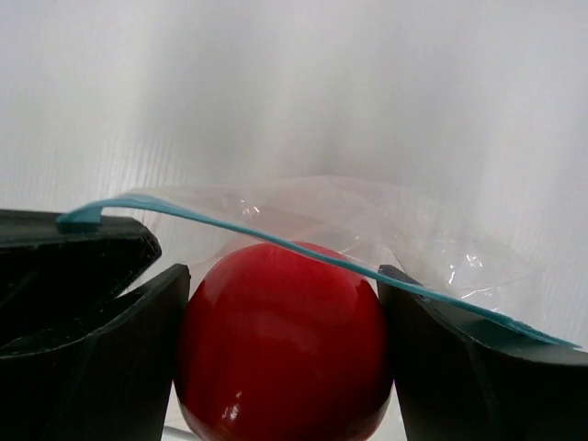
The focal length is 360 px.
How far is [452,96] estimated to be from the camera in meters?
0.232

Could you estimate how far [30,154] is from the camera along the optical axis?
0.259 metres

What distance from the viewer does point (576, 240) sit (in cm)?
23.0

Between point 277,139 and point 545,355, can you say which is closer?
point 545,355

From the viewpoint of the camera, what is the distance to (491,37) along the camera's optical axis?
22.8 cm

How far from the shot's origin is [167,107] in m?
0.248

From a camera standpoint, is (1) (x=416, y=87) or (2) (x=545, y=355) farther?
(1) (x=416, y=87)

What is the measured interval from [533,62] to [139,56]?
0.262 m

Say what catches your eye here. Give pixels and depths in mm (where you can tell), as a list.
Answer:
- clear zip-top bag (367, 216)
- red fruit (280, 340): 106 mm

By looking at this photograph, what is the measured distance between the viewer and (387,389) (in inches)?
4.59

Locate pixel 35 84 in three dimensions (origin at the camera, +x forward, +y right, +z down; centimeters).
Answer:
(25.6, -18.6, -10.0)

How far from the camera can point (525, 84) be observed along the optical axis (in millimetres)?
228

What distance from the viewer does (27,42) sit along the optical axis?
0.836 feet

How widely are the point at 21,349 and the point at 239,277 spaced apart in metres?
0.063

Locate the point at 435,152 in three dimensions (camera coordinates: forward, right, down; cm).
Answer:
(23.5, 9.3, -4.6)

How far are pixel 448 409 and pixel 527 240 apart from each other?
189mm

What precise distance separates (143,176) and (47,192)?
0.246 ft

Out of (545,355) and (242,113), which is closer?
(545,355)
